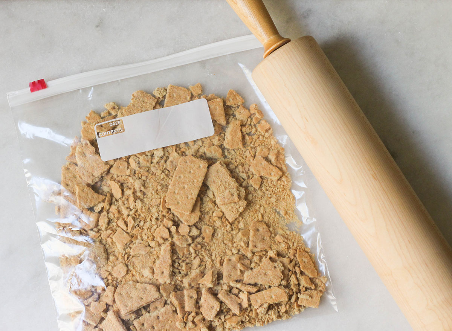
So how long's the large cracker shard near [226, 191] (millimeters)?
58
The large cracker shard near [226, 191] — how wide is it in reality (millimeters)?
26
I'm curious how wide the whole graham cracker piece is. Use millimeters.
29
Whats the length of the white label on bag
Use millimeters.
120
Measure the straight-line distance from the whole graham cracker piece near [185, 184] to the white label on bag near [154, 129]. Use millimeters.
67
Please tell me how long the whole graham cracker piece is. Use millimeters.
57
